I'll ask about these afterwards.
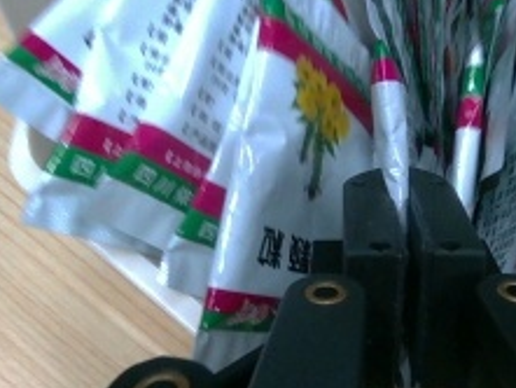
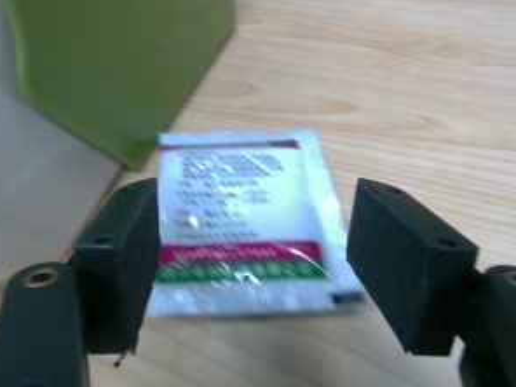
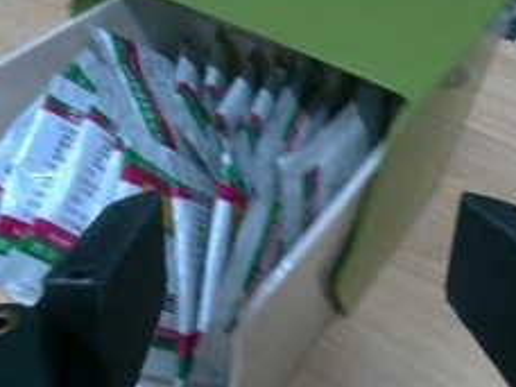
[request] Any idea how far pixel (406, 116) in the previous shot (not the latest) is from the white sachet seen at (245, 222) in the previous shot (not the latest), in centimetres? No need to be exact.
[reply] Around 10 centimetres.
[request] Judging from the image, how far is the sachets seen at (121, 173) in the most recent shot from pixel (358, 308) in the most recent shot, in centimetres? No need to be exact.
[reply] Around 13 centimetres.
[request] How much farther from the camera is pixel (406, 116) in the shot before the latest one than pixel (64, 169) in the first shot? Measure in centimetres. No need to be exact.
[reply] 7 centimetres.
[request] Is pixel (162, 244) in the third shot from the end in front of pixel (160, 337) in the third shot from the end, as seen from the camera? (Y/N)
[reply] Y.
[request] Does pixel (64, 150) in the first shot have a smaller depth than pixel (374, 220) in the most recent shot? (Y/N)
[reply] Y.
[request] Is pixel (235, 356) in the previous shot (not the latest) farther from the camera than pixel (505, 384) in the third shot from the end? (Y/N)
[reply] Y.
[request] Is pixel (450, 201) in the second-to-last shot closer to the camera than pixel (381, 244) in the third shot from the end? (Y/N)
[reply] N.
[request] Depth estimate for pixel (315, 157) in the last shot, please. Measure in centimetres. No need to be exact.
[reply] Around 17 centimetres.
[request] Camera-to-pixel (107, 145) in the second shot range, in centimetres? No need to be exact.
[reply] Around 13 centimetres.
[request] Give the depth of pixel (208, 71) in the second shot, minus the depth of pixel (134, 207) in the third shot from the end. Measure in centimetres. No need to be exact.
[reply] 9 centimetres.
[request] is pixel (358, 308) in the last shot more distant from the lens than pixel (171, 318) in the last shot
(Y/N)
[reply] Y.
